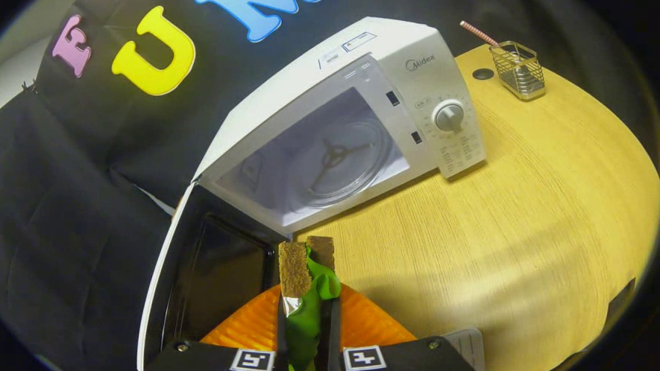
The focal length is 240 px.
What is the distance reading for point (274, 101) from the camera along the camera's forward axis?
1.020 feet

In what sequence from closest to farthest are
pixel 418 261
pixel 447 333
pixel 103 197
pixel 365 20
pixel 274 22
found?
pixel 447 333, pixel 418 261, pixel 365 20, pixel 274 22, pixel 103 197

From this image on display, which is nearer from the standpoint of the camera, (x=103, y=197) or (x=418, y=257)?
(x=418, y=257)

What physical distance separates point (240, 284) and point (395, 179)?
0.31 meters

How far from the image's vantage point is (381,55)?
0.20m

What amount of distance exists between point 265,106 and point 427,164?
10.39 inches

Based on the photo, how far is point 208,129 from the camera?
0.75 metres

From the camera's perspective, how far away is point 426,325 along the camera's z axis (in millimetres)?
249

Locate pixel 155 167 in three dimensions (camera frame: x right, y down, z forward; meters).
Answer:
(-0.741, -0.095, 0.849)

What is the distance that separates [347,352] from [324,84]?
0.27 metres

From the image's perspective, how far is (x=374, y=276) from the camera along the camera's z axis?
33.8 cm

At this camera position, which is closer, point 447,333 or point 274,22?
point 447,333

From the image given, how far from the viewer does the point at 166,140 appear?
76.5 centimetres

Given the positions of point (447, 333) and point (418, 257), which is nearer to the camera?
point (447, 333)

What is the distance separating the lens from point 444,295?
0.26m

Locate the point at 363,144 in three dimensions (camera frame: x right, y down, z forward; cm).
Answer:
(6.4, -8.9, 45.1)

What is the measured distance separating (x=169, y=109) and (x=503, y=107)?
95.5 cm

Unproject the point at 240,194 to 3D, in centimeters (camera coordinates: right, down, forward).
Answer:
(-15.2, 1.8, 39.7)

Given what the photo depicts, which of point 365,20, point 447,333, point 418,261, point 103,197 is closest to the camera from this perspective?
point 447,333

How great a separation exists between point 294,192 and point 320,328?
0.41m

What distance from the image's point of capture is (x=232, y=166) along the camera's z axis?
13.24 inches

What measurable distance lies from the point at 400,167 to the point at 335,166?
13.5 cm

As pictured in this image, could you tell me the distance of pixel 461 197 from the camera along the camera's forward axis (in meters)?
0.33
